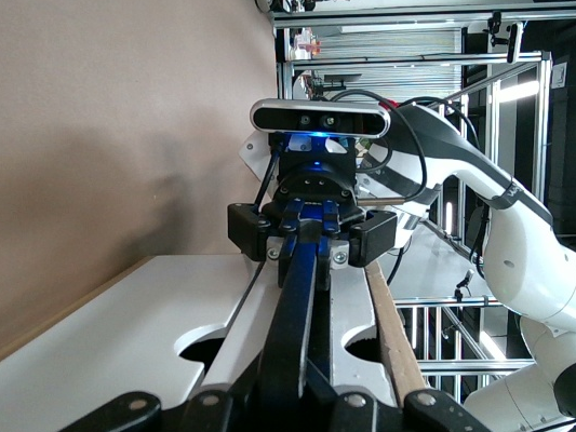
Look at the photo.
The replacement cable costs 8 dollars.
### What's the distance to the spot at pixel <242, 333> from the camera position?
21.8 centimeters

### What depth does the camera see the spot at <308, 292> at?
17.3 centimeters

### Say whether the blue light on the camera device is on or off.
It is on

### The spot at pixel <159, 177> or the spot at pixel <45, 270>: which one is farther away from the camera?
The spot at pixel <159, 177>

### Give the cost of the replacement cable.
The replacement cable costs 8 dollars.

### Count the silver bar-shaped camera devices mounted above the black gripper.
Just one

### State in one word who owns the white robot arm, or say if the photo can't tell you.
Unknown

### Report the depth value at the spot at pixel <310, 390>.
12.2 centimeters

